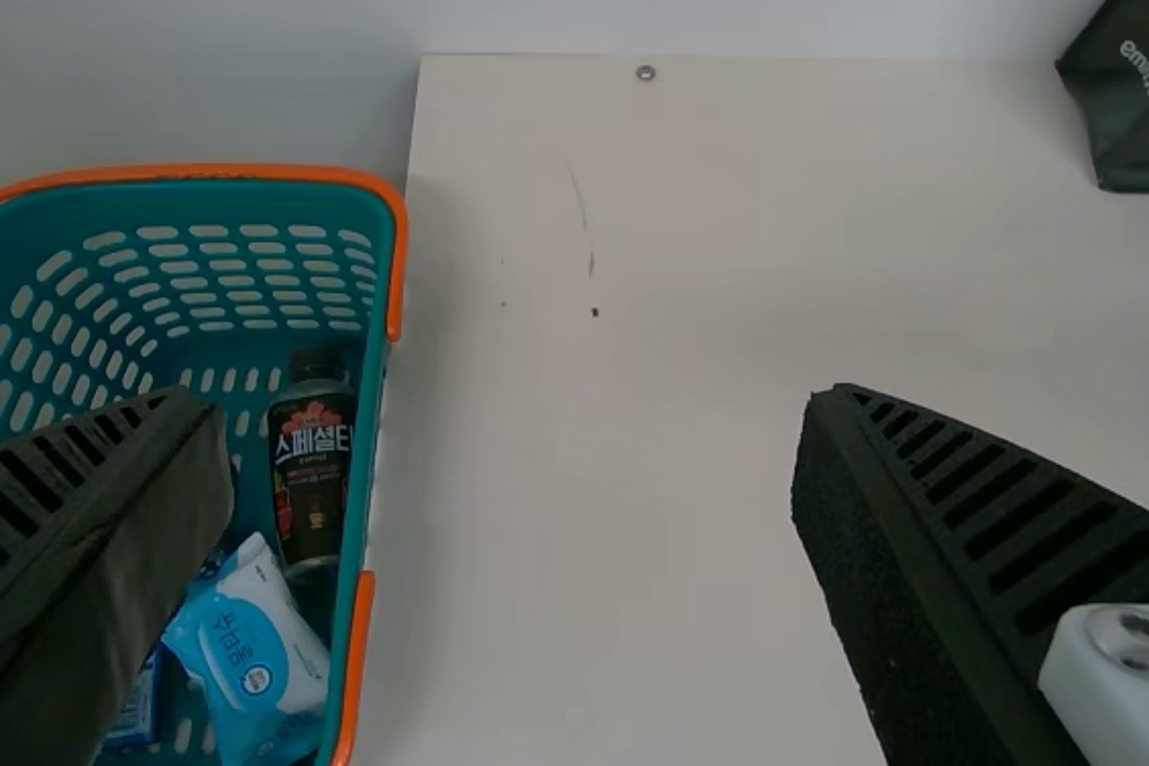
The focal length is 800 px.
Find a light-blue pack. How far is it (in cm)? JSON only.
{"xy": [237, 634], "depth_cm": 48.3}
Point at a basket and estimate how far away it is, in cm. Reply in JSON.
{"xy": [80, 290], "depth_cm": 54.0}
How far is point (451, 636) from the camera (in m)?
0.417
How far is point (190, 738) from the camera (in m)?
0.513
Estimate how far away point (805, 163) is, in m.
0.557
